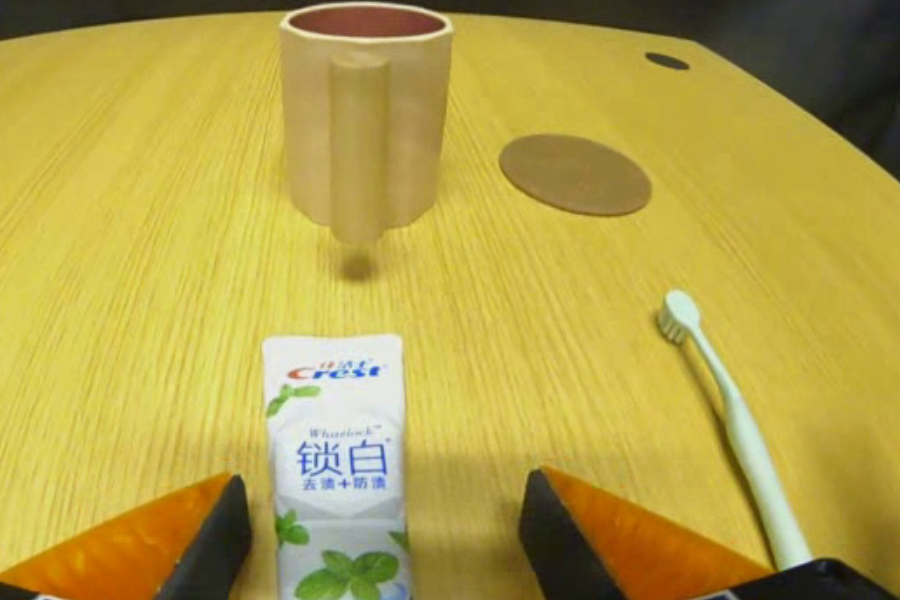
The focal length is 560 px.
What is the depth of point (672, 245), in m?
0.263
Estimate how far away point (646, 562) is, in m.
0.093
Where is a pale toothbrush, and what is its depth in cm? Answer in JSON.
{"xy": [679, 314], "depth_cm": 20.6}
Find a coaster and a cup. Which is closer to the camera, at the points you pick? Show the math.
Coaster: at (578, 175), depth ≈ 30.8 cm
Cup: at (361, 47), depth ≈ 20.0 cm
Depths: 20.0 < 30.8
Closer: cup
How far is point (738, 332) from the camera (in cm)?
21.5
